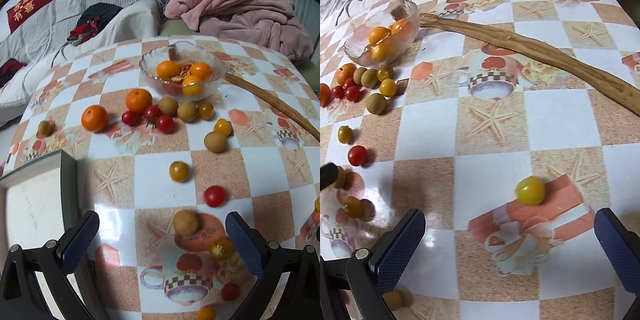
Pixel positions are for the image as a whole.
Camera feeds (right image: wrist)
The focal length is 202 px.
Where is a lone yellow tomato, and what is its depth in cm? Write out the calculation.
Position in the image: (530, 190)
Edges: (514, 191), (546, 190)
Span in the image = sqrt((546 - 514)**2 + (191 - 190)**2) = 32 px
Actual span ~ 2.4 cm
Depth = focal length * actual span / span in the image = 202 * 2.4 / 32 = 15.1 cm
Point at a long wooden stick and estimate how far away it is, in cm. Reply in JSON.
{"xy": [547, 54], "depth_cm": 19.8}
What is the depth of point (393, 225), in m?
0.157
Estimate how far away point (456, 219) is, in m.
0.157
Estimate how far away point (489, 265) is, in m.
0.143
